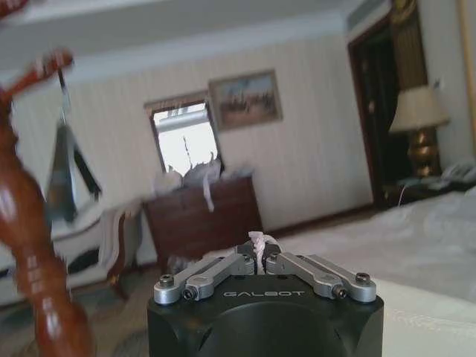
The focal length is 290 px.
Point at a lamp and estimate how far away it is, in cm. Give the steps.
Location: (420, 119)
Endpoints: (412, 167), (425, 86)
Apparent size = sqrt((425 - 412)^2 + (167 - 86)^2) = 82 px
Physical size: about 67.8 cm
Distance from the camera = focal length * physical size / apparent size = 290 * 67.8 / 82 = 239.8 cm
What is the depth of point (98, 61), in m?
3.289
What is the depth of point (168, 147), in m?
3.427
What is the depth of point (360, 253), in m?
1.321
